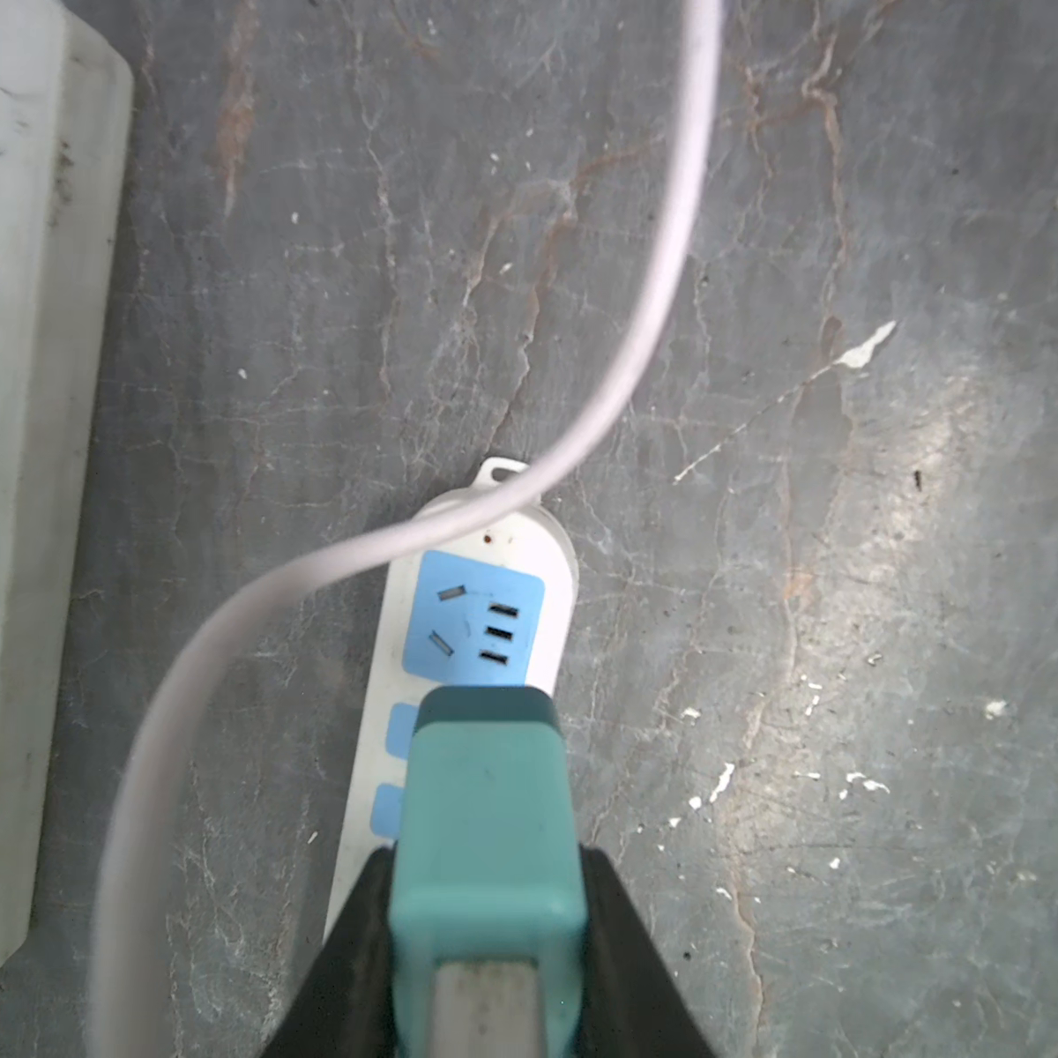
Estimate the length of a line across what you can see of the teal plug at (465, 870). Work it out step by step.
True size ≈ 2.4 cm
Edges: (394, 869), (582, 873)
Apparent size = sqrt((582 - 394)^2 + (873 - 869)^2) = 188 px
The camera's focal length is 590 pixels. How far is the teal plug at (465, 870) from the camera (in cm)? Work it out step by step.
Depth = focal length * true size / apparent size = 590 * 2.4 / 188 = 7.5 cm
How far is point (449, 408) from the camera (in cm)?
18.0
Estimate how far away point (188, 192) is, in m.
0.182
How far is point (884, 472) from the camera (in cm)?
16.5
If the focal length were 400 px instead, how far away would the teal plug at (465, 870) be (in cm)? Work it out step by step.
Depth = focal length * true size / apparent size = 400 * 2.4 / 188 = 5.1 cm
